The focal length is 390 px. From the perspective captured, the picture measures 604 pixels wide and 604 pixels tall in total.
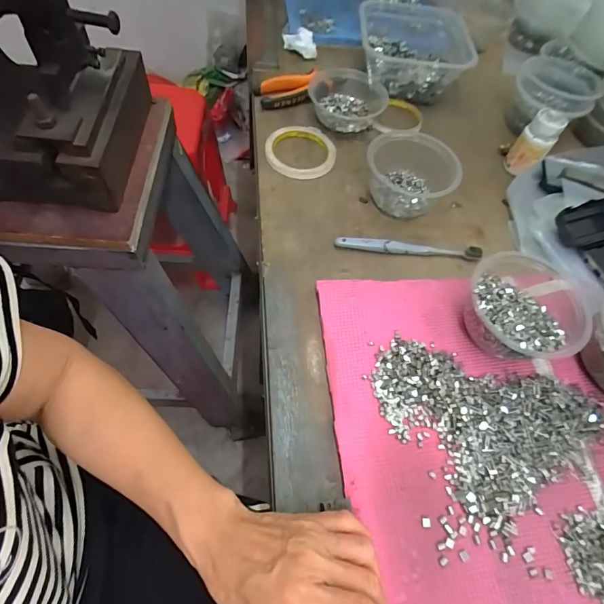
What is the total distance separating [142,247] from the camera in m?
0.553

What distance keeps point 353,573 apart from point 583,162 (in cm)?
61.7

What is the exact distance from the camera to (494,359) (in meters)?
0.406

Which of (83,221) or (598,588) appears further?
(83,221)

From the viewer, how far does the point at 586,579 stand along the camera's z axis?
31.4 centimetres

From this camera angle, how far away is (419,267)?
1.563ft

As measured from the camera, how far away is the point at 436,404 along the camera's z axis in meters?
0.372

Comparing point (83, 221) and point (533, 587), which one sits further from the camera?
point (83, 221)

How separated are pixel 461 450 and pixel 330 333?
0.162 metres

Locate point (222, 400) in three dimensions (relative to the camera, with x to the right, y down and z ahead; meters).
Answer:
(-0.188, 0.234, 0.927)

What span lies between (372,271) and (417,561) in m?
0.290

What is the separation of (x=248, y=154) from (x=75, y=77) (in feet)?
3.441

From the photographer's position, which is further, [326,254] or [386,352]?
[326,254]

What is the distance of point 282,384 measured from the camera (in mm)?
384

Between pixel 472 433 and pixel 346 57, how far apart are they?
668mm

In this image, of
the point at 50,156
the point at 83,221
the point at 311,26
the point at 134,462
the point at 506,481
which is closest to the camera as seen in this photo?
the point at 134,462

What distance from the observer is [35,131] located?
43.4 cm

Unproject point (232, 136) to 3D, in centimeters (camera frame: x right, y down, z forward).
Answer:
(-27.2, -64.6, 152.2)

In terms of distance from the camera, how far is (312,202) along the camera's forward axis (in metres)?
0.506

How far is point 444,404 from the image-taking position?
371 millimetres

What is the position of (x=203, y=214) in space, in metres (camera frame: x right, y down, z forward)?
(-0.202, -0.180, 0.802)

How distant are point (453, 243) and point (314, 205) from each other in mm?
182

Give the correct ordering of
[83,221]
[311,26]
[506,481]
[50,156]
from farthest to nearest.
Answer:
[311,26] → [83,221] → [50,156] → [506,481]
